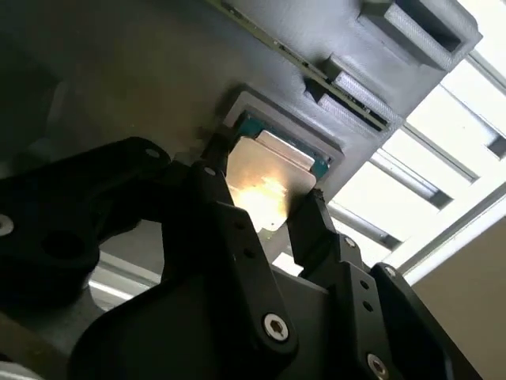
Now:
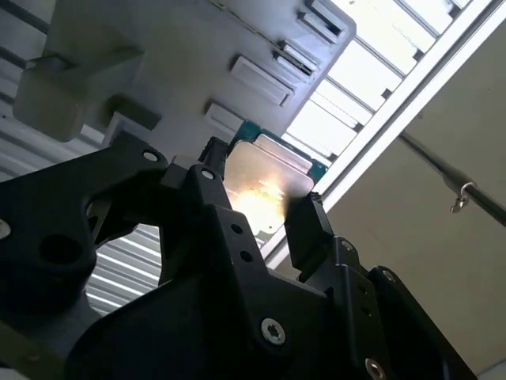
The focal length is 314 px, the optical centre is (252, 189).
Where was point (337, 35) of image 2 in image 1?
[452, 51]
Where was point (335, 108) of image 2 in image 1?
[408, 174]
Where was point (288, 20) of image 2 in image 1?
[342, 19]
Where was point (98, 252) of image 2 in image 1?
hidden
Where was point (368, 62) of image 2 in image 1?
[481, 98]
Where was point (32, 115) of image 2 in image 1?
out of view
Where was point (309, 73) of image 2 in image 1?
[382, 127]
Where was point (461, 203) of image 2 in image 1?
out of view
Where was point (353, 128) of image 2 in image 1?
[434, 203]
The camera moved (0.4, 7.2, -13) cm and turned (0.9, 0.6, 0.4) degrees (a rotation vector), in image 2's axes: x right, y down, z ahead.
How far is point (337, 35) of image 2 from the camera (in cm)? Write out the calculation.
Match in image 1: (452, 51)
Lens distortion: small
With the camera's turn undone = (452, 51) rotated by (-0.9, -0.6, -0.4) degrees = (445, 56)
Disparity in x = 445 - 337 = 108 px
Pixels from centre = 445 - 252 = 193 px
Depth = (focal length · move right - pixels from centre · move ahead) / disparity = (314 · 0.4 - 193 · (-13)) / 108 = (125.6 - (-2509)) / 108 = 2634.6 / 108 = 24.4 cm
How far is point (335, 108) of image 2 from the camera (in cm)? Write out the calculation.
Match in image 1: (408, 174)
Lens distortion: small
With the camera's turn undone = (408, 174) rotated by (-0.9, -0.6, -0.4) degrees = (404, 178)
Disparity in y = 178 - 108 = 70 px
Pixels from centre = 178 - 189 = -11 px
Depth = (focal length · move down - pixels from centre · move ahead) / disparity = (314 · 7.2 - (-11) · (-13)) / 70 = (2260.8 - 143) / 70 = 2117.8 / 70 = 30.3 cm
